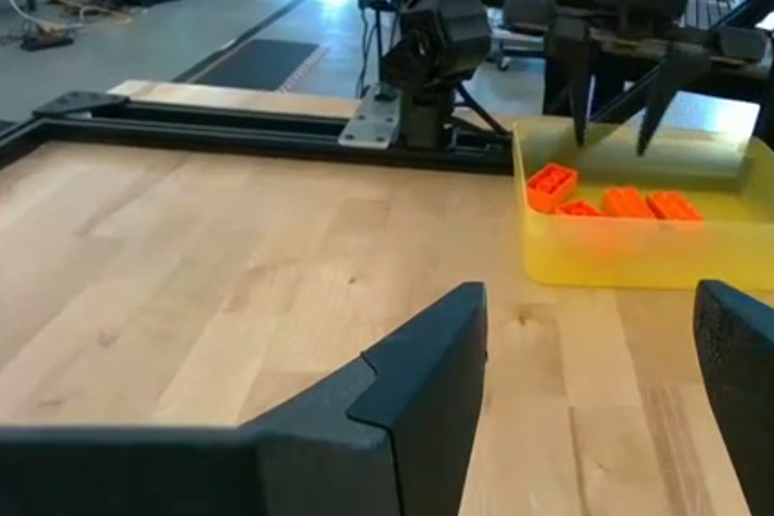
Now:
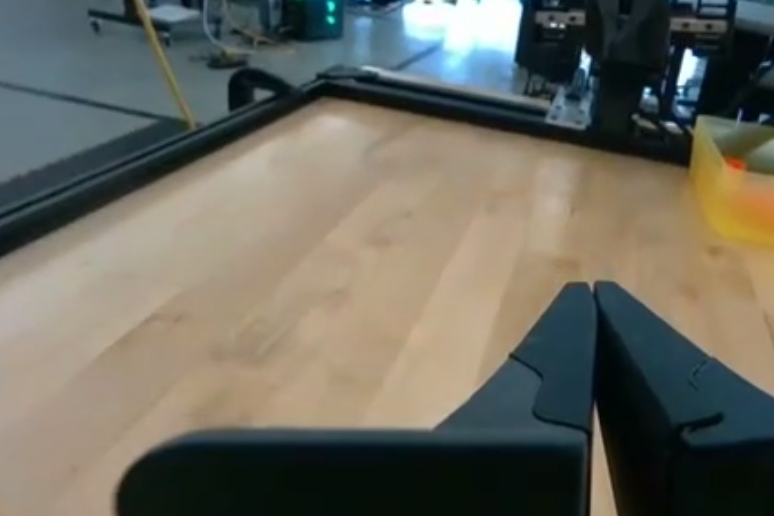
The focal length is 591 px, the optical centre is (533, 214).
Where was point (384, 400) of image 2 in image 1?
out of view
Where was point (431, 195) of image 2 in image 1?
[156, 294]
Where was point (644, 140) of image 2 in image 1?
[460, 152]
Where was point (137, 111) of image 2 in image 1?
out of view
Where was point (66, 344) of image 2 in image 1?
out of view
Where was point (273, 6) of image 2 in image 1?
out of view
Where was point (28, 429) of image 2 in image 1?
out of view
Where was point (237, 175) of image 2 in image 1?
out of view
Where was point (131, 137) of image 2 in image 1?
out of view
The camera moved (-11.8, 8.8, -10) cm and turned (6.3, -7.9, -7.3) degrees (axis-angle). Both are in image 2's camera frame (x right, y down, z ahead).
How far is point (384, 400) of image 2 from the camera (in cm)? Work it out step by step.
Same point in image 1: out of view, so can't triangulate
Estimated depth ≈ 29.8 cm
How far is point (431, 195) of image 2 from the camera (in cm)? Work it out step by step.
Same point in image 1: (156, 294)
Lens distortion: small
Corrected for the turn = (156, 294) rotated by (-6.3, 7.9, 7.3) degrees = (247, 312)
Parallax in x = 247 - 431 = -184 px
Pixels from centre = 247 - 533 = -286 px
Depth = (focal length · move right - pixels from centre · move ahead) / parallax = (591 · (-11.8) - (-286) · (-10)) / (-184) = (-6973.8 - 2860) / (-184) = -9833.8 / (-184) = 53.4 cm
